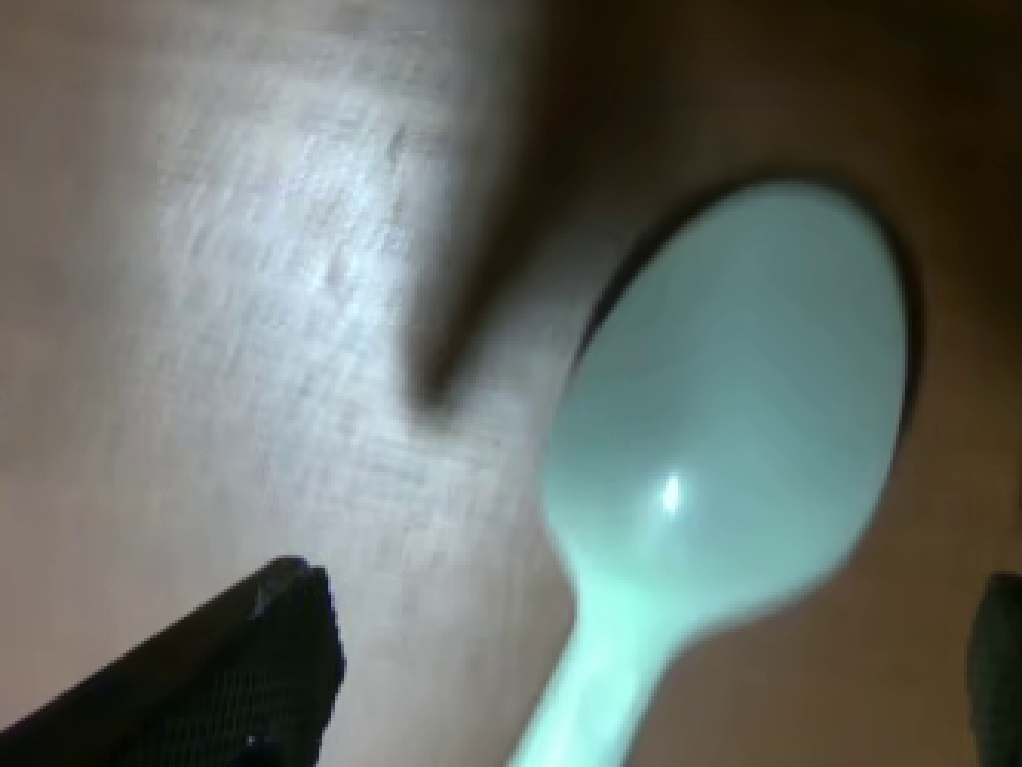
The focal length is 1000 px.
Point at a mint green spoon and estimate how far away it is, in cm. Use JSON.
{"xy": [725, 427], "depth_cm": 9.7}
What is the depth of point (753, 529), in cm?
10.2
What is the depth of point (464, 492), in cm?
11.4
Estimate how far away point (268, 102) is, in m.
0.09
